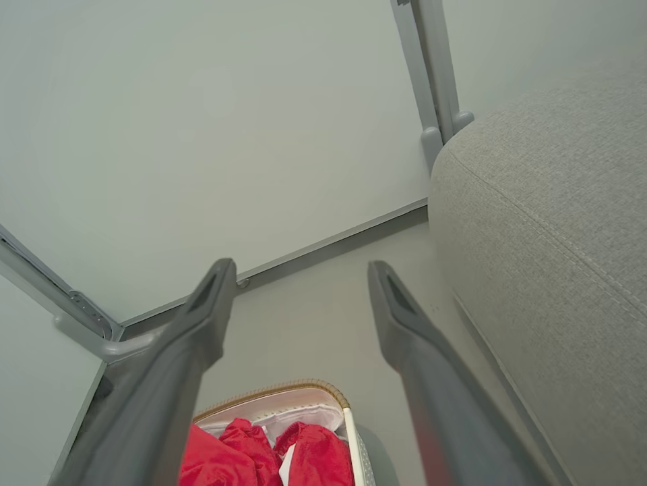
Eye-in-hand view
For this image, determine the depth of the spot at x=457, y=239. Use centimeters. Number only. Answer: 42
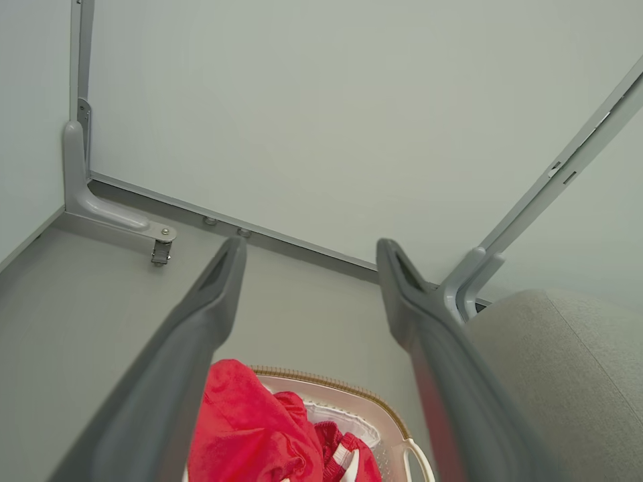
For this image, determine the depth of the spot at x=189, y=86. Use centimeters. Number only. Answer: 65
